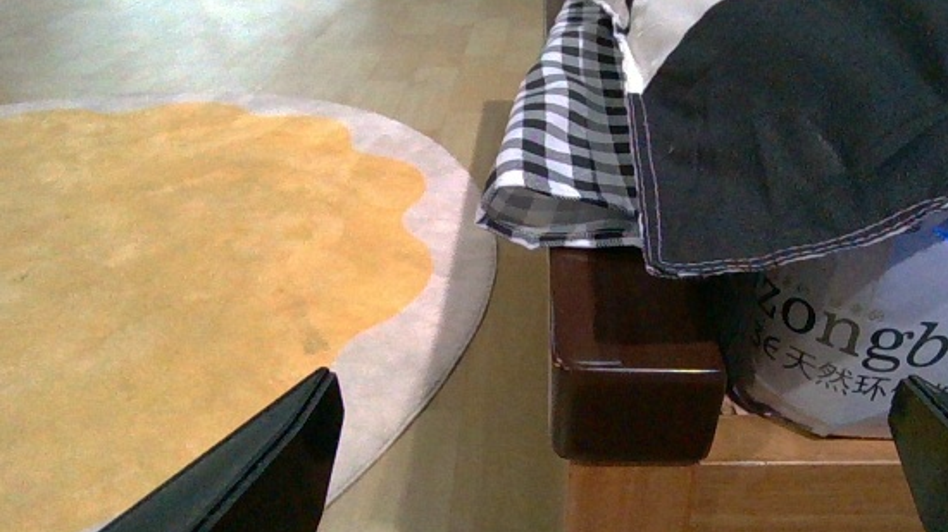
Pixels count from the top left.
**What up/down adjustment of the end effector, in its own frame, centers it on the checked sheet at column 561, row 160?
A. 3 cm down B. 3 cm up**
A

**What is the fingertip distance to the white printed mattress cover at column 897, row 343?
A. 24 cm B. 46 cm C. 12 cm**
C

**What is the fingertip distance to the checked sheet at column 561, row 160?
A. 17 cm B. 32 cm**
A

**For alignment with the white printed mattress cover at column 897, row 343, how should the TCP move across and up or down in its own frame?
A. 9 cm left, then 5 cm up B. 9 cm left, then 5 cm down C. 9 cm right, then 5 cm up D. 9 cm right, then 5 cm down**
D

